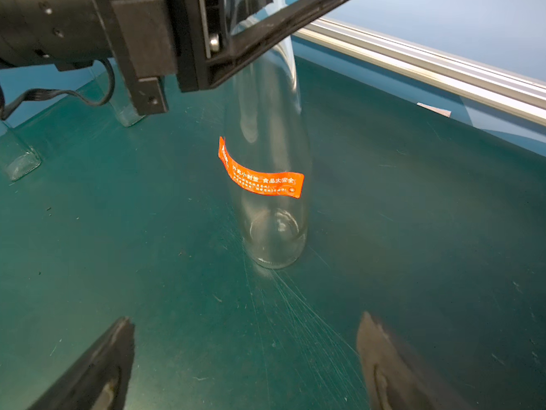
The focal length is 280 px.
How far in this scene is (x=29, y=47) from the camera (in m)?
0.107

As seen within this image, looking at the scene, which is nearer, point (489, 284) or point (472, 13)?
point (489, 284)

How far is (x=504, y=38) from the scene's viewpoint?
1.214 ft

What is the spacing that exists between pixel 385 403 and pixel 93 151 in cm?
51.1

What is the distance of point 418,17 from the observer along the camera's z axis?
41.2 cm

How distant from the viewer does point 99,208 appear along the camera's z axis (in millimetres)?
385

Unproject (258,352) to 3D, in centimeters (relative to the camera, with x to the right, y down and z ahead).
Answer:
(-1.7, 13.8, 29.7)

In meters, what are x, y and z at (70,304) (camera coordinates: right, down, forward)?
(-0.244, 0.110, 0.319)

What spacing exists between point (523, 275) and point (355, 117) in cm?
27.8

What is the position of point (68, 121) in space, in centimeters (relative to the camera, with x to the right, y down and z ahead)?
(-39.7, -15.0, 48.4)

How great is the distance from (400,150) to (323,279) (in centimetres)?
22.7

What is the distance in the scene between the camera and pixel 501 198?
15.60 inches

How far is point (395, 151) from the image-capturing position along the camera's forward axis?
43.7cm

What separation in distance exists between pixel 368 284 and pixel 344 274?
0.026 meters

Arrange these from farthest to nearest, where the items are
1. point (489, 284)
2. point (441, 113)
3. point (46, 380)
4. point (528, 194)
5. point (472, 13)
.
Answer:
point (441, 113) → point (528, 194) → point (472, 13) → point (489, 284) → point (46, 380)

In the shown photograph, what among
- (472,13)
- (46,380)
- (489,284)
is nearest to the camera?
(46,380)

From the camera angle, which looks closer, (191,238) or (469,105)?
(191,238)

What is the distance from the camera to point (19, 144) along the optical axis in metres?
0.397

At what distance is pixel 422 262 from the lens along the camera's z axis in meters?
0.352

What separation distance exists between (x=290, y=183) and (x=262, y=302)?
0.148 meters

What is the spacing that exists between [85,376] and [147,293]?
0.283 meters

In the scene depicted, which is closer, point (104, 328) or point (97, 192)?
point (104, 328)

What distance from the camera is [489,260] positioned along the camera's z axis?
354mm
